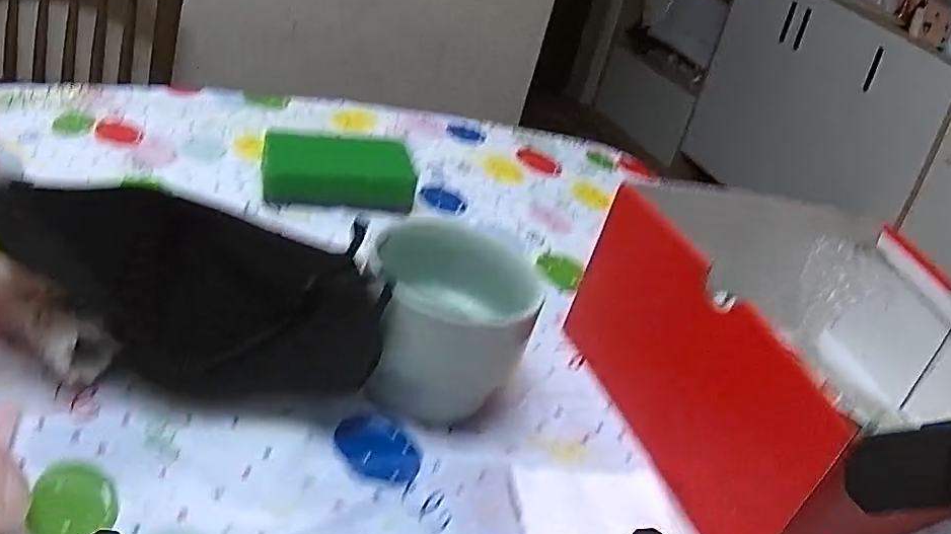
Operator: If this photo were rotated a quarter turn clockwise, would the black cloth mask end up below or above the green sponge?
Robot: above
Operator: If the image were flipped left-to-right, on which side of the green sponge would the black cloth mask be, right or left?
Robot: right
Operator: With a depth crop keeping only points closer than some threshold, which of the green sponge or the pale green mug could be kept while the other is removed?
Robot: the pale green mug
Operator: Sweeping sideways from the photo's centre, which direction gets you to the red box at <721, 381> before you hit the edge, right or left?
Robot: right
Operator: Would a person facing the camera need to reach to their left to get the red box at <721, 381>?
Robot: yes
